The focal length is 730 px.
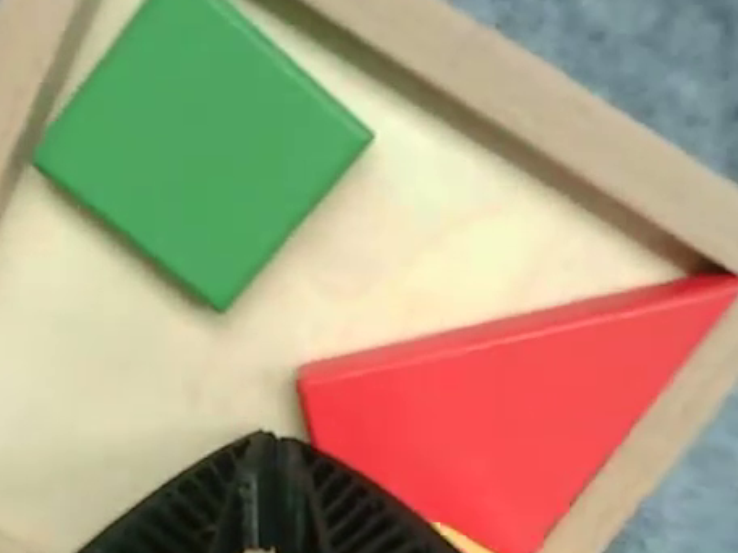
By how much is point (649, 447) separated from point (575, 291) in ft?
0.088

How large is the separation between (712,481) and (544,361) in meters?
0.042

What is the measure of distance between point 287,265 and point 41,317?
40 mm

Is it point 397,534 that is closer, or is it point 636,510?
point 397,534

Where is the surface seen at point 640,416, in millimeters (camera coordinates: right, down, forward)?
(42, 22, 115)

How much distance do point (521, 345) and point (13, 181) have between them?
0.080 meters

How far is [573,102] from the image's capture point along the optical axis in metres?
0.107

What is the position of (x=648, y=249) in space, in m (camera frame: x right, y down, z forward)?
(0.043, -0.004, 0.115)

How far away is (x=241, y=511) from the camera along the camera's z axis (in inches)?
4.10

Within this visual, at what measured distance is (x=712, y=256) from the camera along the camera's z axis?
0.111 metres

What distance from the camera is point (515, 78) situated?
0.349 feet

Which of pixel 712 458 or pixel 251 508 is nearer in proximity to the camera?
pixel 251 508

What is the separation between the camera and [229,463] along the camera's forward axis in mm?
108

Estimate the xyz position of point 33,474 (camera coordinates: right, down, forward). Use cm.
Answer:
(-5.6, 3.3, 11.9)

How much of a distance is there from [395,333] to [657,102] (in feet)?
0.169

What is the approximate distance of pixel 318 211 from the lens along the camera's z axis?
11.2 cm

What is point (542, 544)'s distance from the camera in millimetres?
120

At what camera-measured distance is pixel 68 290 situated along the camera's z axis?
0.369ft

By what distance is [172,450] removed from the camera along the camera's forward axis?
0.120 metres

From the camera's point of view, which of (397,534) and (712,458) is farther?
(712,458)
